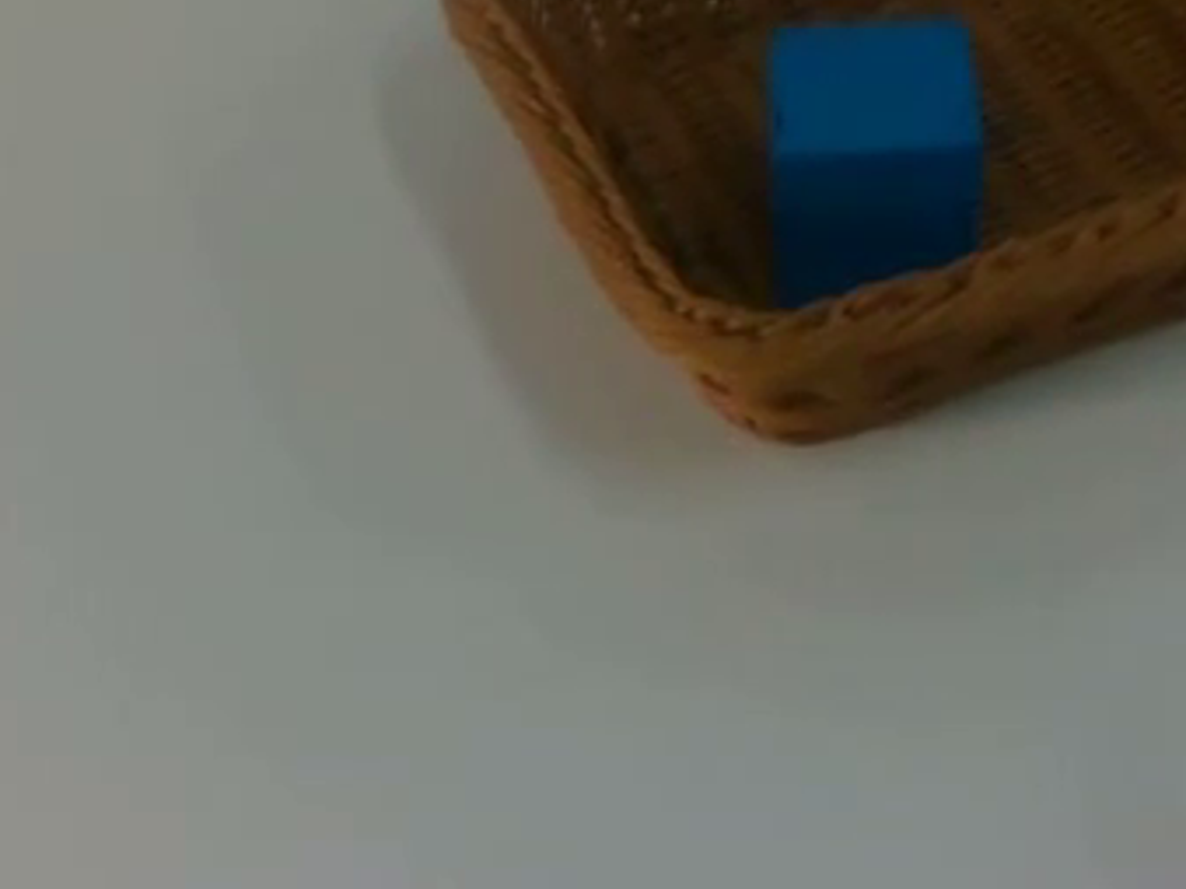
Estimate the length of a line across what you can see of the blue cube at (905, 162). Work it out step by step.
Actual size ≈ 4.9 cm
Edges: (771, 162), (981, 162)
Size in pixels = 981 − 771 = 210 px
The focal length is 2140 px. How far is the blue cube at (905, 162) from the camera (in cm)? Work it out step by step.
Depth = focal length × actual size / size in pixels = 2140 × 4.9 / 210 = 49.9 cm
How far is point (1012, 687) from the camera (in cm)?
47.4
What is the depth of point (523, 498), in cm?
52.1
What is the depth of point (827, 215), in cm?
51.2
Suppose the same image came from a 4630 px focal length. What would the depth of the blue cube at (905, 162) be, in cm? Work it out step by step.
Depth = focal length × actual size / size in pixels = 4630 × 4.9 / 210 = 108.0 cm
